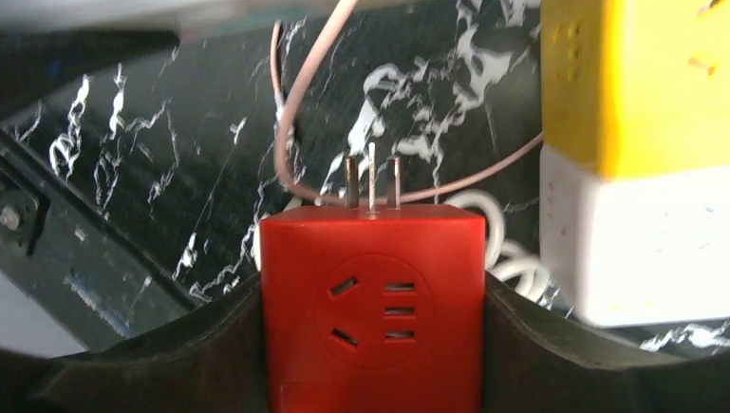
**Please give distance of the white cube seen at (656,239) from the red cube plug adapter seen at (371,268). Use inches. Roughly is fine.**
around 4 inches

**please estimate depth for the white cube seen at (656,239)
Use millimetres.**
around 128 millimetres

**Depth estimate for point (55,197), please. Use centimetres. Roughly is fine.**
around 35 centimetres

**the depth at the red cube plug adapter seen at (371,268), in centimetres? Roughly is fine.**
around 10 centimetres

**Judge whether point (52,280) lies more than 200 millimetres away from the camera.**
yes

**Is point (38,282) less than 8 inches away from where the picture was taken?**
no

